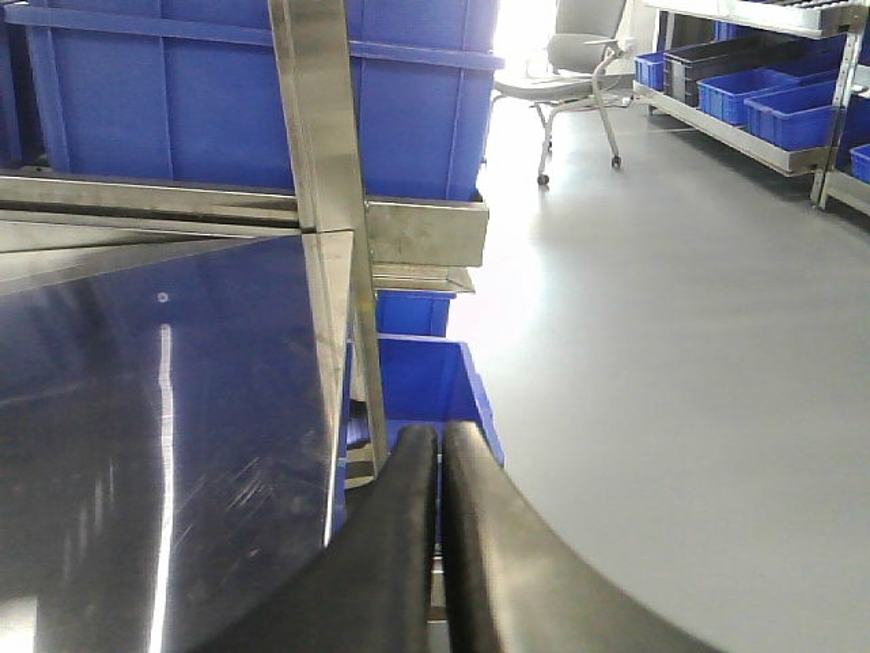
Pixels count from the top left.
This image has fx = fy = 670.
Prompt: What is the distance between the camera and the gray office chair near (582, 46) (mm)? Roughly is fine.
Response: 3456

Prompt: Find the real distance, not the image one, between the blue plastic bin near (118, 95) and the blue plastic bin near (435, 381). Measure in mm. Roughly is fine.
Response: 797

